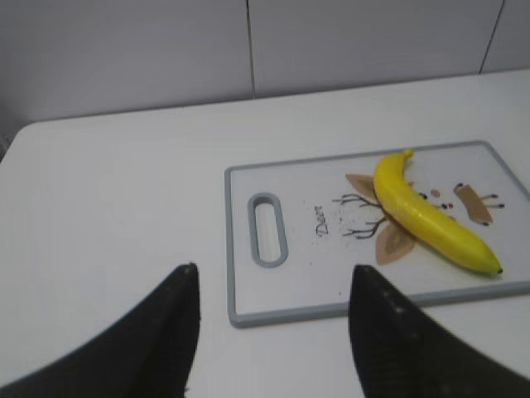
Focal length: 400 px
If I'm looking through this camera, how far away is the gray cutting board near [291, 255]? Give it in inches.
18in from the camera.

